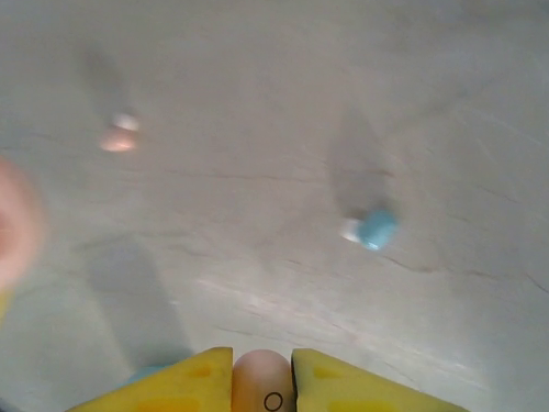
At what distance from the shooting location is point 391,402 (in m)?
0.069

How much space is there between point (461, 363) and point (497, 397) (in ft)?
0.077

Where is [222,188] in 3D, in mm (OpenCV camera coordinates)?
(-32, -11, 261)

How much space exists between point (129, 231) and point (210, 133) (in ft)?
0.304

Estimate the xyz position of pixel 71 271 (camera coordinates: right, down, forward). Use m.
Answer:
(-0.153, 0.050, 0.317)

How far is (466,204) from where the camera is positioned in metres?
0.215

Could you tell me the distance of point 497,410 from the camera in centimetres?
22.5

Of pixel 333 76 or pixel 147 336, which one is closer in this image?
pixel 333 76

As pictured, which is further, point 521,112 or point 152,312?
point 152,312

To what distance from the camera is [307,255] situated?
0.248m

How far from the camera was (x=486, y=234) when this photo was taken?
0.214m

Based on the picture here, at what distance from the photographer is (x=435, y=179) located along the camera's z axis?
0.715ft

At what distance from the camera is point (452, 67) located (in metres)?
0.207

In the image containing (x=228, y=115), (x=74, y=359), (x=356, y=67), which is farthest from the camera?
(x=74, y=359)

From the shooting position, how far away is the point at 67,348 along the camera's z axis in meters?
0.332

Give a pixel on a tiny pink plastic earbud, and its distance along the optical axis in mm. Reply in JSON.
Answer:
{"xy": [262, 402], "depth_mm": 83}

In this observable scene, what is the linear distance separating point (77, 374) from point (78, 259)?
9.6 cm

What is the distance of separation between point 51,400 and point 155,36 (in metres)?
0.303

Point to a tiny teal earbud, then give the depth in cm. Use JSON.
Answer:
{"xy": [376, 227], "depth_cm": 22.2}
